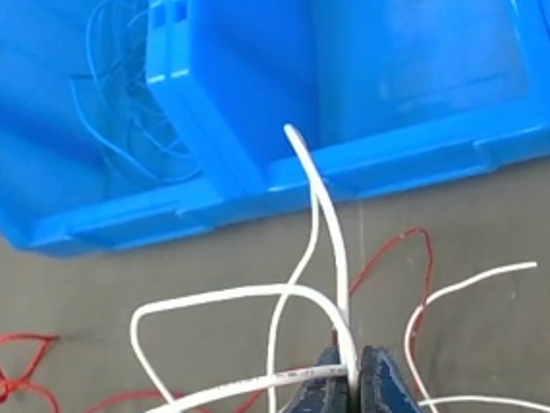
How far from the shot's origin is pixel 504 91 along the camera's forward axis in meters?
0.361

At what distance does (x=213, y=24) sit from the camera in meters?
0.344

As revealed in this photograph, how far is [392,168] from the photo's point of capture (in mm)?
337

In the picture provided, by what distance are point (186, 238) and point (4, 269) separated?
147 mm

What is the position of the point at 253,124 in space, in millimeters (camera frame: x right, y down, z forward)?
(-9, -37, 355)

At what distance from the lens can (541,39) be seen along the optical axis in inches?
10.54

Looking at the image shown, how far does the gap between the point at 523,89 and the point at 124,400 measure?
276mm

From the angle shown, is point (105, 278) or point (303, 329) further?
point (105, 278)

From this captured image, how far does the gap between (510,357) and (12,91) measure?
11.91 inches

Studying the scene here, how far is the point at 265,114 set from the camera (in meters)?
0.366

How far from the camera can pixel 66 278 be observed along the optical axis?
486mm

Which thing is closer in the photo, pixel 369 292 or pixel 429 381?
pixel 429 381

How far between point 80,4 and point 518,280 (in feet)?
1.080

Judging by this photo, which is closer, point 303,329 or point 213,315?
point 303,329

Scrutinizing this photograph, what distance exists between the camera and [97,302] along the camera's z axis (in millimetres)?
467

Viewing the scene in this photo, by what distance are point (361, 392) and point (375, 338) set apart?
255 millimetres

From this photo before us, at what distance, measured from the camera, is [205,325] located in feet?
1.381

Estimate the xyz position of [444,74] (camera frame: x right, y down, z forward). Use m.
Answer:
(0.087, -0.067, 0.382)

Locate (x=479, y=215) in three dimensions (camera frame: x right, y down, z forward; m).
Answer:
(0.098, 0.004, 0.354)

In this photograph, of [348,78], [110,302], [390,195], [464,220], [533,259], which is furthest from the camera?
[110,302]

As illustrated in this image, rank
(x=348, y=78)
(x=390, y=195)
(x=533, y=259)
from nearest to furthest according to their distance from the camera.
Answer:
(x=533, y=259)
(x=390, y=195)
(x=348, y=78)

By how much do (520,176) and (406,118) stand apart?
68mm

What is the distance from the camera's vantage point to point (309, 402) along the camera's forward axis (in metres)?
0.110
